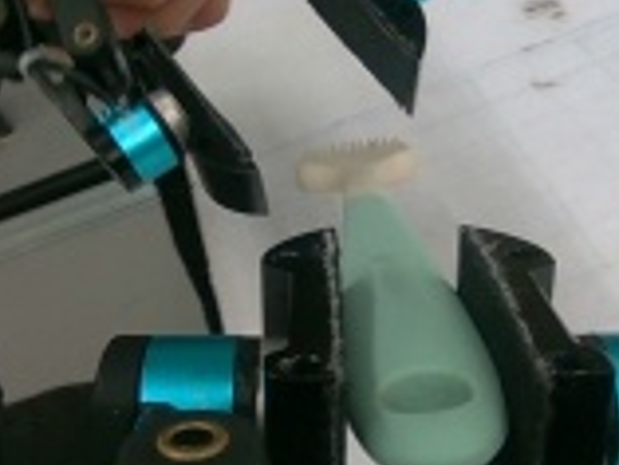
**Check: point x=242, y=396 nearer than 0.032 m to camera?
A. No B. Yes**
A.

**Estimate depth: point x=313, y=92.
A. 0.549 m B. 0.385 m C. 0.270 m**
B.

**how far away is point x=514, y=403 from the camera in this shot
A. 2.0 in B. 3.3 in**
B.

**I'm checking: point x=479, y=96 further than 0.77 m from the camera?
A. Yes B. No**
B.

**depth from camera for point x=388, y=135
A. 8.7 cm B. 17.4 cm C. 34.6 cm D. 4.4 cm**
C.

